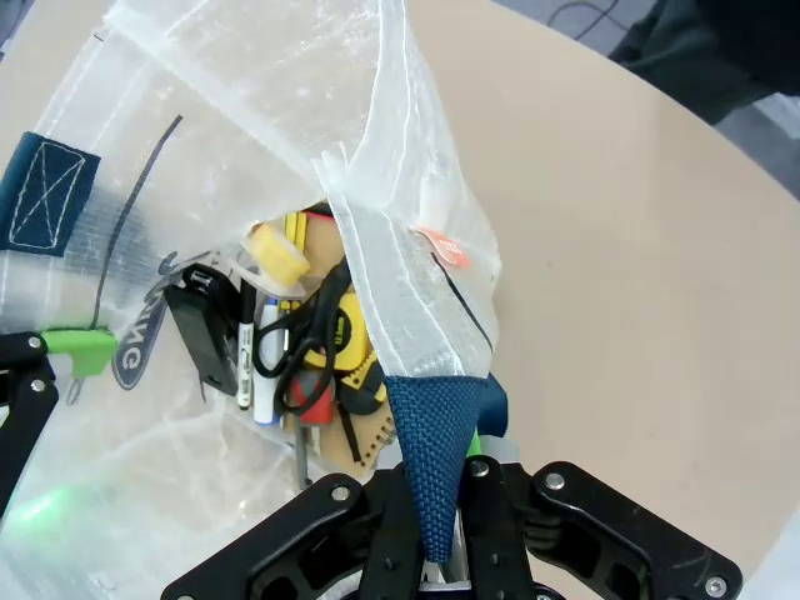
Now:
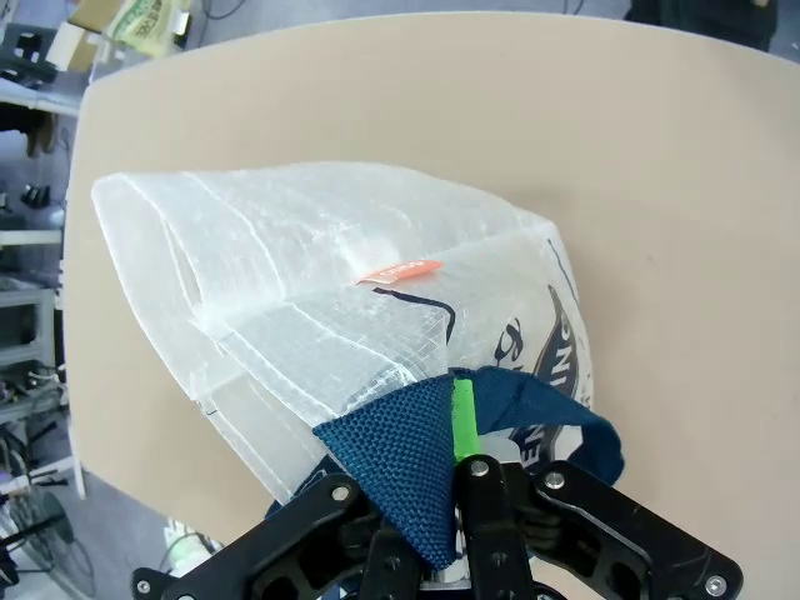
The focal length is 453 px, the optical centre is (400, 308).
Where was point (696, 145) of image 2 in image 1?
[631, 184]
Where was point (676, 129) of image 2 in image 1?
[618, 164]
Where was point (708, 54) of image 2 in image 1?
[671, 115]
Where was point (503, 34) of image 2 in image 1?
[497, 26]
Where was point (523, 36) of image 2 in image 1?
[514, 35]
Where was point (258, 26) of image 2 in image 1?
out of view
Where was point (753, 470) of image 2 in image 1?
hidden
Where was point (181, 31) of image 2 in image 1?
out of view
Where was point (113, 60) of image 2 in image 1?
out of view
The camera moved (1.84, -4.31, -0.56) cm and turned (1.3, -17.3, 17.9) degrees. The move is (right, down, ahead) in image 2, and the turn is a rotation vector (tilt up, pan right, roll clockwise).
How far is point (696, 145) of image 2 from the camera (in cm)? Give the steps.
Same point in image 1: (631, 184)
Lens distortion: too large to triangulate
Depth by eye ≈ 28.7 cm
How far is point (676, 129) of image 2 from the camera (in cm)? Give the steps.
Same point in image 1: (618, 164)
Lens distortion: too large to triangulate
Depth by eye ≈ 29.0 cm
